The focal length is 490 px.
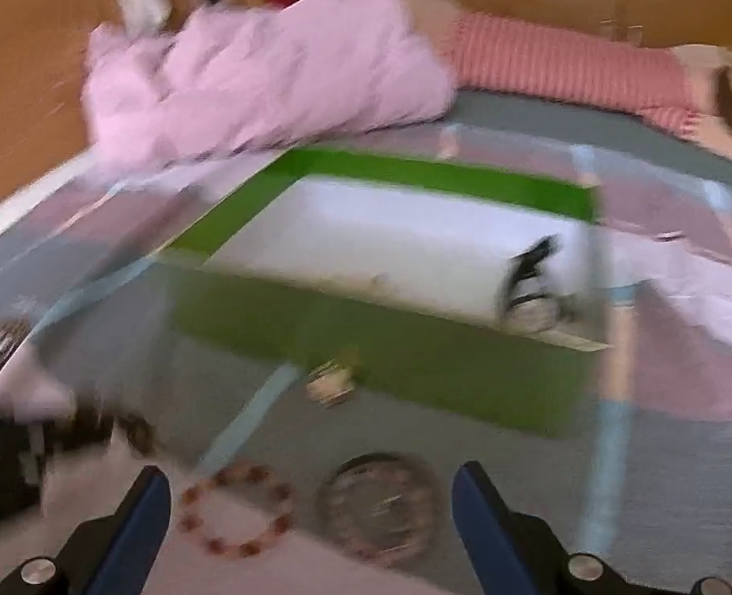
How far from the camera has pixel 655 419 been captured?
267 millimetres

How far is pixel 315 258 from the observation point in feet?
1.345

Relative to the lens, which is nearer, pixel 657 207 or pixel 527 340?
pixel 527 340

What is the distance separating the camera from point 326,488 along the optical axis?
24.2 centimetres

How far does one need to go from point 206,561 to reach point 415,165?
34.4 cm

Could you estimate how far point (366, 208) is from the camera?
0.451 meters

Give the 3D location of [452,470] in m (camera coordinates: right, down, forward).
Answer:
(0.048, 0.092, 0.250)

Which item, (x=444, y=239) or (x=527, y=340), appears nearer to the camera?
(x=527, y=340)

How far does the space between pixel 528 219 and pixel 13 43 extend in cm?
69.1

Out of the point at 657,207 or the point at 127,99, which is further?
the point at 127,99

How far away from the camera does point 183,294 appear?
0.312 m

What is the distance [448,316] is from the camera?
24.0 centimetres

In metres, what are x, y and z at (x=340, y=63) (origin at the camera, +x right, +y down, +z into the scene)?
(-0.029, -0.335, 0.644)

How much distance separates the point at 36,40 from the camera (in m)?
0.522

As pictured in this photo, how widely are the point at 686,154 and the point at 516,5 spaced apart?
22.84 inches

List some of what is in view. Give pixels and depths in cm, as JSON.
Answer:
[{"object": "black watch", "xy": [531, 293], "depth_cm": 36.4}]

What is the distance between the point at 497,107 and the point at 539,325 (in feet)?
2.040

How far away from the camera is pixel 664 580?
183mm
